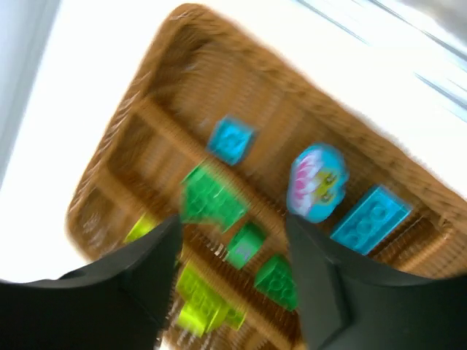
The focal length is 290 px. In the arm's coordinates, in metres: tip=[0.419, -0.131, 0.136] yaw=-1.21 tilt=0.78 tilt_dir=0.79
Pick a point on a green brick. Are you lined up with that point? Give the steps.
Green brick: pixel (245, 243)
Spot straight below the gripper: (290, 178)
Gap right in the image: about -0.034 m
Gap up in the image: about -0.060 m
Image right, in the arm's axes = (cos(yaw), sin(yaw)) = (cos(-1.21), sin(-1.21)) = (0.353, -0.936)
Image up, in the arm's axes = (-sin(yaw), cos(yaw)) = (0.936, 0.353)
Move = gap right * image right + gap up * image up = -0.034 * (0.353, -0.936) + (-0.060) * (0.936, 0.353) = (-0.068, 0.011) m
Goal = tip + move = (0.419, -0.131) + (-0.068, 0.011) = (0.351, -0.120) m
Length of the move = sqrt((-0.068)^2 + 0.011^2) = 0.069 m
Lined up (within 0.02 m)? 0.069 >= 0.02, so no
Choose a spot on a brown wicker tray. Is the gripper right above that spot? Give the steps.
Brown wicker tray: pixel (203, 72)
Spot straight below the gripper: (290, 178)
Gap right in the image: about -0.091 m
Gap up in the image: about 0.105 m
Image right, in the arm's axes = (cos(yaw), sin(yaw)) = (cos(-1.21), sin(-1.21)) = (0.353, -0.936)
Image up, in the arm's axes = (-sin(yaw), cos(yaw)) = (0.936, 0.353)
Move = gap right * image right + gap up * image up = -0.091 * (0.353, -0.936) + 0.105 * (0.936, 0.353) = (0.066, 0.122) m
Goal = tip + move = (0.419, -0.131) + (0.066, 0.122) = (0.485, -0.009) m
Length of the move = sqrt(0.066^2 + 0.122^2) = 0.139 m
Lined up (within 0.02 m)? 0.139 >= 0.02, so no
